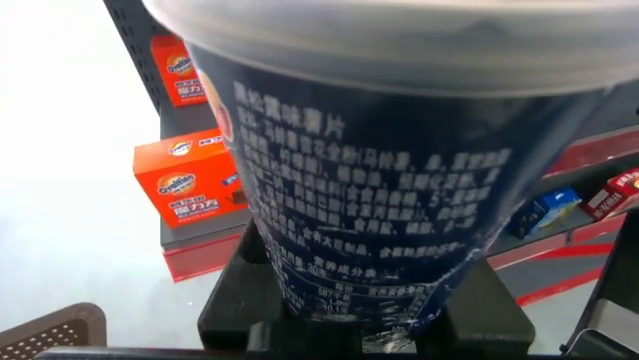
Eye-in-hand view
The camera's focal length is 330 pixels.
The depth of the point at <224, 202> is 36.0 centimetres.
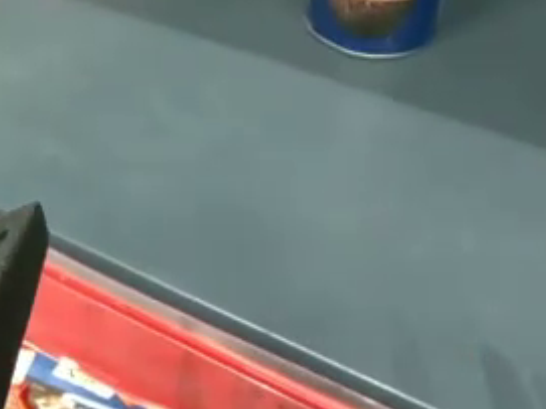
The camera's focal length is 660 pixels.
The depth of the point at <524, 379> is 22.3 centimetres.
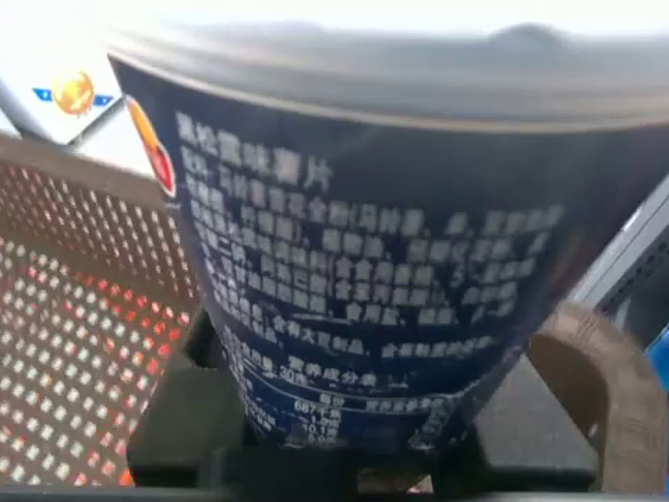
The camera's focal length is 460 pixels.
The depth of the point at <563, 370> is 17.9 centimetres.
